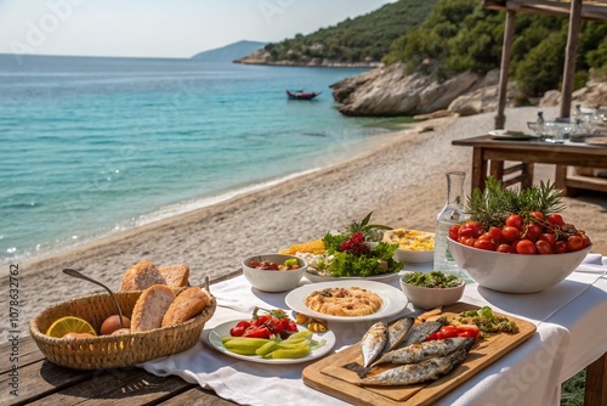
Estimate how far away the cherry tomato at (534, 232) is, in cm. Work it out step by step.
Opposite edges: (524, 232), (541, 232)
Actual span ≈ 5.4 cm
Apparent span = 541 − 524 = 17 px
Focal length ≈ 670 px
Distance from the camera = focal length × actual span / apparent span = 670 × 5.4 / 17 = 212.8 cm
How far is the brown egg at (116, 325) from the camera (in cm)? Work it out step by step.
Opposite edges: (100, 328), (129, 319)
Actual span ≈ 8.7 cm
Apparent span = √((129 − 100)² + (328 − 319)²) = 30 px
Distance from the camera = focal length × actual span / apparent span = 670 × 8.7 / 30 = 194.3 cm
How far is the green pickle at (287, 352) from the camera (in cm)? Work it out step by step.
Opposite edges: (265, 356), (310, 351)
Actual span ≈ 11.5 cm
Apparent span = √((310 − 265)² + (356 − 351)²) = 45 px
Distance from the camera = focal length × actual span / apparent span = 670 × 11.5 / 45 = 171.2 cm
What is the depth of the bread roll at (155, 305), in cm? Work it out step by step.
Opposite edges: (163, 284), (139, 332)
Actual span ≈ 14.3 cm
Apparent span = √((163 − 139)² + (332 − 284)²) = 54 px
Distance from the camera = focal length × actual span / apparent span = 670 × 14.3 / 54 = 177.4 cm
